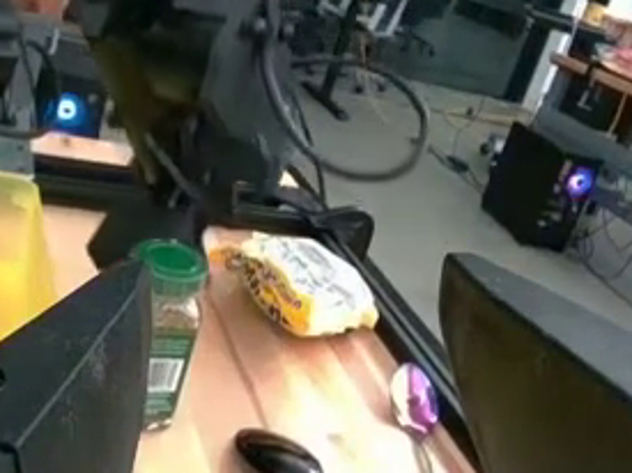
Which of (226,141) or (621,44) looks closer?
(226,141)

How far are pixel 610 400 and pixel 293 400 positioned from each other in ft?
1.506

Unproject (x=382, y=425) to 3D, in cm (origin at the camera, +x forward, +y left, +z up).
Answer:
(53.3, -4.4, -12.9)

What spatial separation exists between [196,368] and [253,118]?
0.200 metres

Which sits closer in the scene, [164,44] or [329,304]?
[164,44]

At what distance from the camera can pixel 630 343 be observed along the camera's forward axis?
8.3 centimetres

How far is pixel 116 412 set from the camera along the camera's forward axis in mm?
85

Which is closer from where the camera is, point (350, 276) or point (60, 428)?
point (60, 428)

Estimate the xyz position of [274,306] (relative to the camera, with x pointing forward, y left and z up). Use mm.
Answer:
(584, 33, -53)

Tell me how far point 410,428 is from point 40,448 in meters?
0.496

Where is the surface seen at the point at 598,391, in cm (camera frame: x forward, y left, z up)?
(7.9, -2.8, -1.5)

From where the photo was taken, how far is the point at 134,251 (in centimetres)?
44.3

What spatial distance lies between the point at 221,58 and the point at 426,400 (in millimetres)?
294

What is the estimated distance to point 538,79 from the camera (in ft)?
17.771

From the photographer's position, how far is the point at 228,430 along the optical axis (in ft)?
1.562

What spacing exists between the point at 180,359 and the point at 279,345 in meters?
0.149

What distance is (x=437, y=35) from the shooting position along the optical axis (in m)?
5.261

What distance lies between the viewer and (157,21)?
401 millimetres

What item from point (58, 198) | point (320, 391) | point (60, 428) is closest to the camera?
point (60, 428)

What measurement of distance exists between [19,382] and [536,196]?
367.1 cm

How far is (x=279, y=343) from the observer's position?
22.98 inches

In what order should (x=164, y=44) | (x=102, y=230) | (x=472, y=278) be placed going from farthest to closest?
(x=102, y=230), (x=164, y=44), (x=472, y=278)

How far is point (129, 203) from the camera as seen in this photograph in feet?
1.607
